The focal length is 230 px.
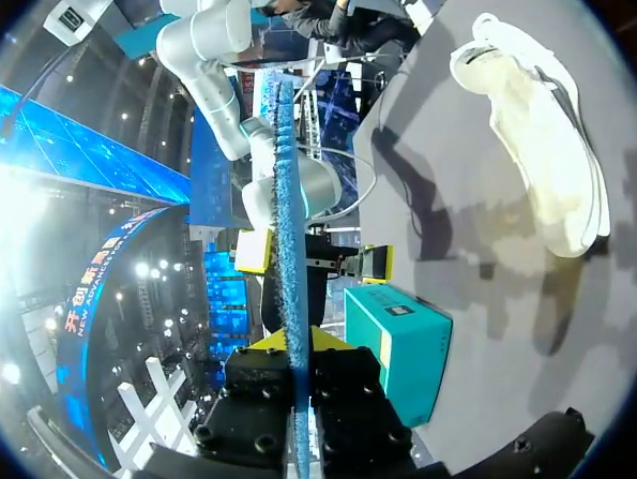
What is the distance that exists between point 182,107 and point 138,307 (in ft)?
17.909

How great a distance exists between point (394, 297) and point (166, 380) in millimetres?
5778

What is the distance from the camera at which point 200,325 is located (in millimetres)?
5927

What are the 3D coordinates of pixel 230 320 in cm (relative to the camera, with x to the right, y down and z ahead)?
(-261.1, 241.9, 609.9)

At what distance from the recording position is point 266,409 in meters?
0.058

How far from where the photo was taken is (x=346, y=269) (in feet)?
0.713

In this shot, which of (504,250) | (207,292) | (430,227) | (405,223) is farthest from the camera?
(207,292)

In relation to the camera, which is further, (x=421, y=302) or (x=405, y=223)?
(x=405, y=223)

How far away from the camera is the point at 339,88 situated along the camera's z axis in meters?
2.381

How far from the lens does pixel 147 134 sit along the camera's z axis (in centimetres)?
376.8

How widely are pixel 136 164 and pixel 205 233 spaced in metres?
3.048

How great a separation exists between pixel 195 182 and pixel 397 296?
244.9cm

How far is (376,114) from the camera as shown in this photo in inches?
26.35

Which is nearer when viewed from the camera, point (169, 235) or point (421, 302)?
point (421, 302)

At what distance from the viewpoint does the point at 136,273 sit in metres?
3.812

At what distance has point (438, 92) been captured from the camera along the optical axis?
1.109 ft

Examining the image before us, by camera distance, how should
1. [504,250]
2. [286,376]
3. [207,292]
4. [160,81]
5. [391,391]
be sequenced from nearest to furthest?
[286,376] < [504,250] < [391,391] < [160,81] < [207,292]

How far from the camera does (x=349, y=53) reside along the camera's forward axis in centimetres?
126.1

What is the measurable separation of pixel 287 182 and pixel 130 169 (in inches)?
189.32

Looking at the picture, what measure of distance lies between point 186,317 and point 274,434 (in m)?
6.935

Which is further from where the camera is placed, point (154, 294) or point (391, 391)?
point (154, 294)

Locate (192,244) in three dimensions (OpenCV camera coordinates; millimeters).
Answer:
(-3631, 138, 5818)

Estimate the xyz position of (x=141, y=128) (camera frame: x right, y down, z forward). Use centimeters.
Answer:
(-403.8, -261.0, 355.5)
